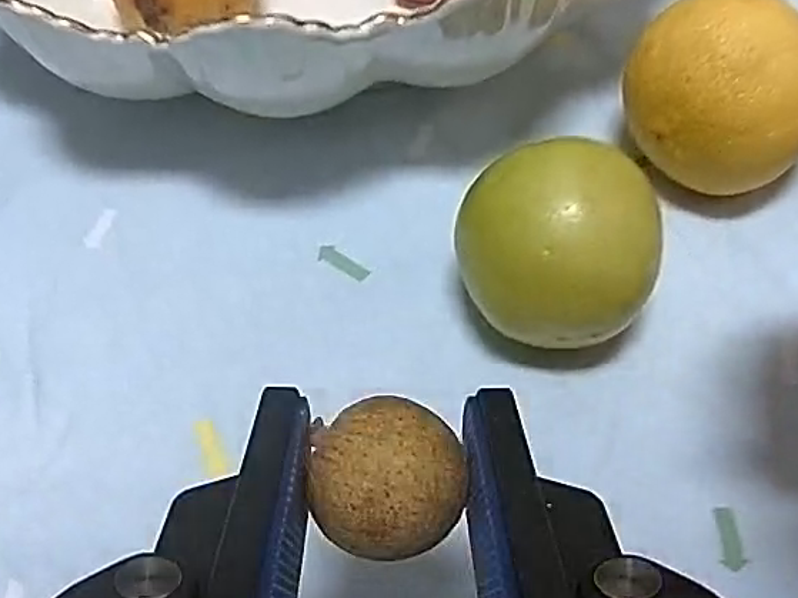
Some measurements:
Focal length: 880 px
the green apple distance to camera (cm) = 17.8
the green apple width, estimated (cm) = 4.5
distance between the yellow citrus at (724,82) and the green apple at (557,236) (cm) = 6.2
